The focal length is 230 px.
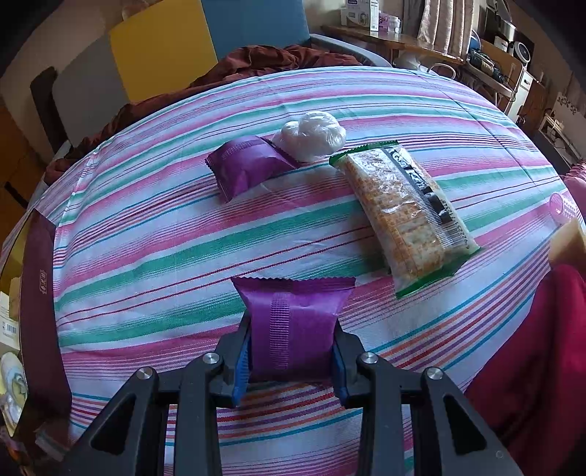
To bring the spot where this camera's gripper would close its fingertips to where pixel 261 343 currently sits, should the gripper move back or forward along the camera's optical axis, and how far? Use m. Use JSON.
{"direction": "back", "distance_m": 0.032}

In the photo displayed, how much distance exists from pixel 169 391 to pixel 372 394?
2.84 inches

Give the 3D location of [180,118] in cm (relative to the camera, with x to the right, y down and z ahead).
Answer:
(-16.3, -20.7, 26.5)

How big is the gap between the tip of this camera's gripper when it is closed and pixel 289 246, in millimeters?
48

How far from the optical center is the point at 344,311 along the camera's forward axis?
125 mm

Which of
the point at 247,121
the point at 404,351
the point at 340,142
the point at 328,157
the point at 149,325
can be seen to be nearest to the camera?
the point at 404,351

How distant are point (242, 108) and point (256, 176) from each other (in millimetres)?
165

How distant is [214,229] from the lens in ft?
0.532

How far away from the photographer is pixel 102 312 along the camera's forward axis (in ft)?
0.446

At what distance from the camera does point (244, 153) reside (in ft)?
0.527

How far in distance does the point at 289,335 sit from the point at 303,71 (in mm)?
427

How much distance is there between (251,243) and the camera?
15.4cm

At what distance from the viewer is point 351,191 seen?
16.8 centimetres

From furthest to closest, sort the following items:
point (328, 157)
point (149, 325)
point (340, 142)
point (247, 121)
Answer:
point (247, 121)
point (328, 157)
point (340, 142)
point (149, 325)

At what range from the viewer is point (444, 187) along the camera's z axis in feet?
0.535

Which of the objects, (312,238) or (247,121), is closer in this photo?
(312,238)

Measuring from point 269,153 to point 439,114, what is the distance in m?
0.281

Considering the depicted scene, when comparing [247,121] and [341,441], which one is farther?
[247,121]

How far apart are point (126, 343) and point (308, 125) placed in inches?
8.57

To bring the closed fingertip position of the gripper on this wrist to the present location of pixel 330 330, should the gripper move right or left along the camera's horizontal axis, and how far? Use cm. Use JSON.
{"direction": "right", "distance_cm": 1.8}

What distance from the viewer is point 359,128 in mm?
210

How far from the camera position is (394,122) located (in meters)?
0.215

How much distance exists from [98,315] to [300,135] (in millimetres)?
227

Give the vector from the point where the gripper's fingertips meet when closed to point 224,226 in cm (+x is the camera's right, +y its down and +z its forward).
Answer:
(-4.9, -5.8, 3.4)

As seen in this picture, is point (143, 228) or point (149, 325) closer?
point (149, 325)

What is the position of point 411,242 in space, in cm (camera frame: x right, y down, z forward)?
(6.0, -0.6, 9.7)

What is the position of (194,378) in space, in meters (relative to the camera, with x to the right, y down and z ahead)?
(-0.033, 0.044, 0.066)
